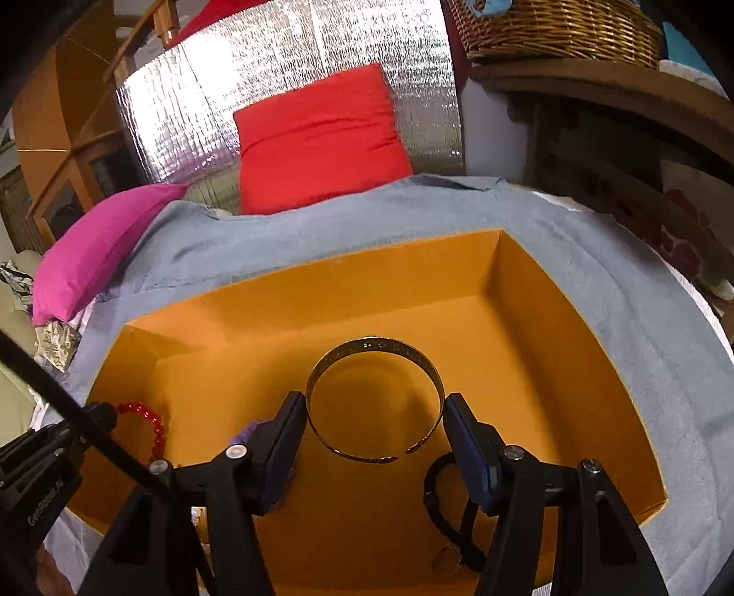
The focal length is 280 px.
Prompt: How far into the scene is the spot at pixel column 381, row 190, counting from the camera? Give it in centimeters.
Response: 46.6 cm.

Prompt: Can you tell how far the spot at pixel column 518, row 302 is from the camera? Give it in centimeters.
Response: 17.8 cm.

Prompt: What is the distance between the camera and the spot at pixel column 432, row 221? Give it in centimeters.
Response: 33.5 cm.

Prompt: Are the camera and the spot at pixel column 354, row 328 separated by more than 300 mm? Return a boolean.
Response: False

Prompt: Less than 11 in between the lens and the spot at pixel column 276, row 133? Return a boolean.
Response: False

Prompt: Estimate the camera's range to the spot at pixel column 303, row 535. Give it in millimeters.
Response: 118 mm.

